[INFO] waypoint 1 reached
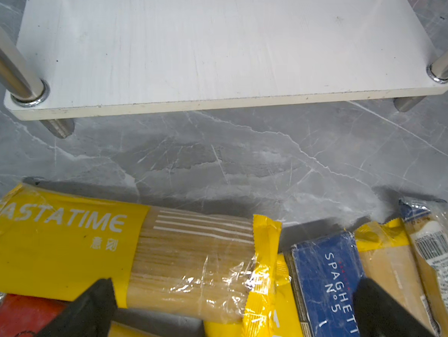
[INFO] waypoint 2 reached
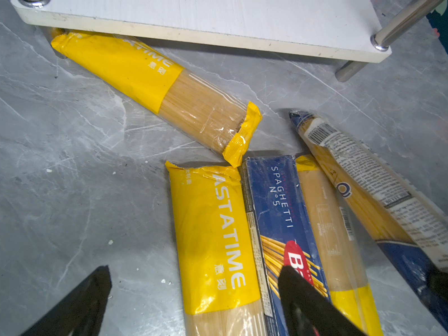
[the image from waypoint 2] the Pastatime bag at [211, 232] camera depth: 20 centimetres
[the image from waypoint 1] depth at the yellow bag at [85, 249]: 22 centimetres
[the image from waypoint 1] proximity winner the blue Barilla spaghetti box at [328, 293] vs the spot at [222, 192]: The blue Barilla spaghetti box at [328, 293]
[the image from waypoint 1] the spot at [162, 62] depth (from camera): 27 centimetres
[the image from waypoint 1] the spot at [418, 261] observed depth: 27 centimetres
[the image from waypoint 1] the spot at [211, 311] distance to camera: 22 centimetres
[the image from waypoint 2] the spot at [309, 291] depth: 8 centimetres
